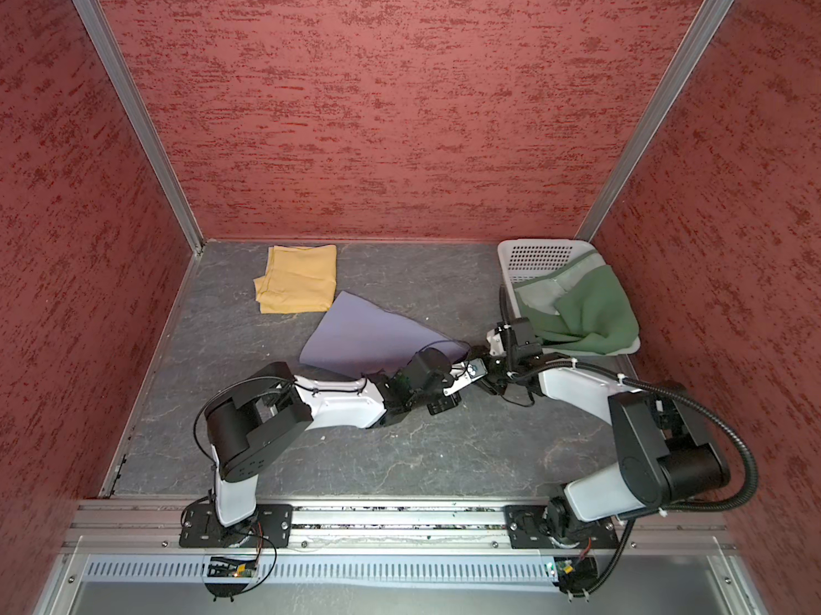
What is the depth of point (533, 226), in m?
1.245
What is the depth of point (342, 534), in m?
0.748
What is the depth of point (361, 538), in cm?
74.3
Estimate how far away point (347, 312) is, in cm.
106.4
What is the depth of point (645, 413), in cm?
47.1
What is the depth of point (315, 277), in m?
1.134
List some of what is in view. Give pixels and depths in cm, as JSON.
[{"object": "white plastic basket", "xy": [519, 259], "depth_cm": 114.4}]
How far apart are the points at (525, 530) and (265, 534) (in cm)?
48.3
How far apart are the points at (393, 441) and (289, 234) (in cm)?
71.3
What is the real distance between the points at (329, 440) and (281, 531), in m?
0.186
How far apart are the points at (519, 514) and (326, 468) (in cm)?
38.4
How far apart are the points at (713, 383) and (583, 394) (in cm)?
42.7
